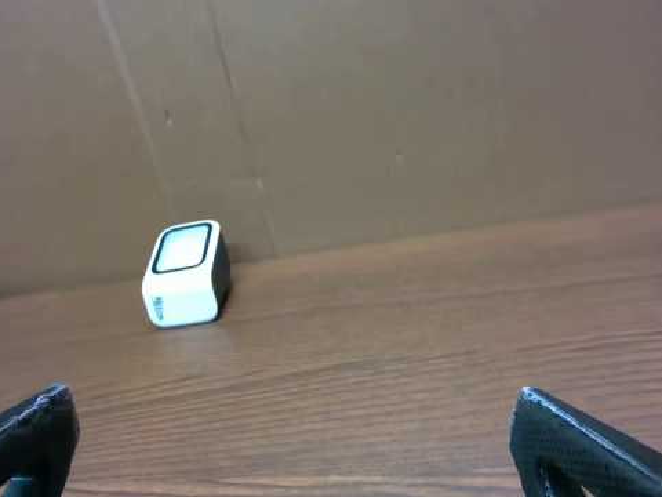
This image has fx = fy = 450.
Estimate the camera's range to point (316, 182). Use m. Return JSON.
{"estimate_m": 0.612}
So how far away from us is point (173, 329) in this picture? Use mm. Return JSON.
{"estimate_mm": 527}
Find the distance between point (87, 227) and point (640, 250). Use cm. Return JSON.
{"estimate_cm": 73.2}
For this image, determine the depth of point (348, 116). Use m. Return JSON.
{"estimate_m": 0.573}
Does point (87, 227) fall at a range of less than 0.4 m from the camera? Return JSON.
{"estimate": false}
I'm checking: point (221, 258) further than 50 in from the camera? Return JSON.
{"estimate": false}
